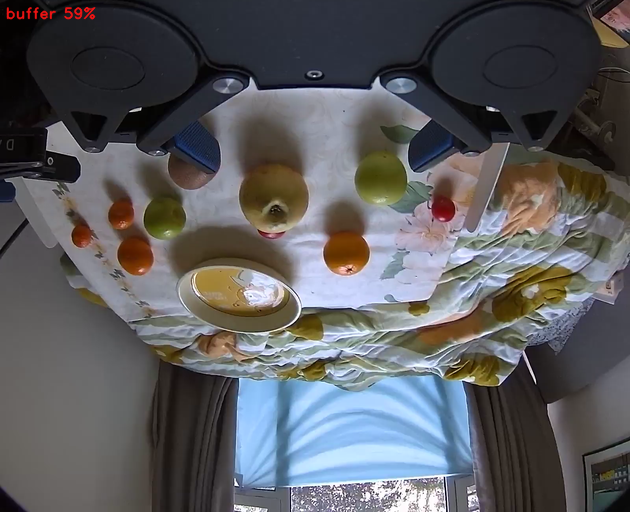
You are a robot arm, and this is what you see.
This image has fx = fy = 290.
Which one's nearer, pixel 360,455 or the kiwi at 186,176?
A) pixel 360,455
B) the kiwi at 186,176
B)
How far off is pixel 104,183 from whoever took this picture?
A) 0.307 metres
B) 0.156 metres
A)
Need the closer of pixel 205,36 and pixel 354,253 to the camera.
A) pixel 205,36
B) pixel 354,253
A)
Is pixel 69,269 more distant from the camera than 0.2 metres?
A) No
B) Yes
B)
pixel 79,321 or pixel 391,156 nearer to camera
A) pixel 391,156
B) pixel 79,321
A)
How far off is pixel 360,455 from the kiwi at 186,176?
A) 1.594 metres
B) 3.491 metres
A)
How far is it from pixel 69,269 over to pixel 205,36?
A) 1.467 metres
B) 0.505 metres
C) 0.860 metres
C)
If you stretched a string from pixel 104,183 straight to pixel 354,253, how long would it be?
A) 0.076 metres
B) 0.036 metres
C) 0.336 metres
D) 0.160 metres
C)
